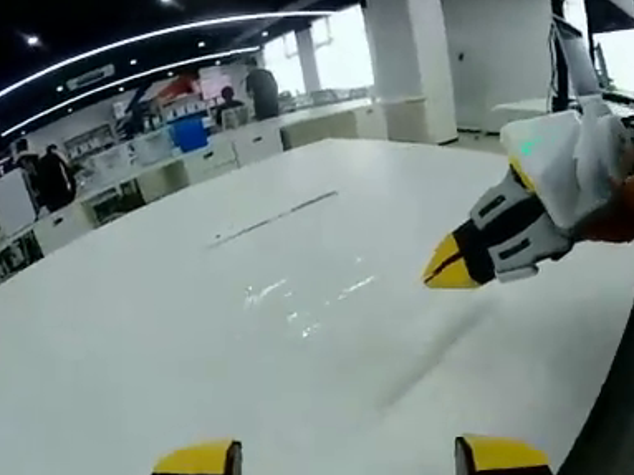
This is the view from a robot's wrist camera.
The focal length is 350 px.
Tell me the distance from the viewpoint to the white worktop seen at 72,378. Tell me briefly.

Around 0.33 meters.

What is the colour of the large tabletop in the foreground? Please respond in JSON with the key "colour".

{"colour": "white"}

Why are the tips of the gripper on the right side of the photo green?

The tips of the gripper on the right side are yellow, not green.

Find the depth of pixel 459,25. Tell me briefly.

It's about 4.48 meters away.

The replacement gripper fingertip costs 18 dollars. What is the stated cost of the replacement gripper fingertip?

The replacement gripper fingertip costs 18 dollars.

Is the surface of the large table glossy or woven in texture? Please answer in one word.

Glossy

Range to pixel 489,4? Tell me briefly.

Somewhere near 3.93 meters.

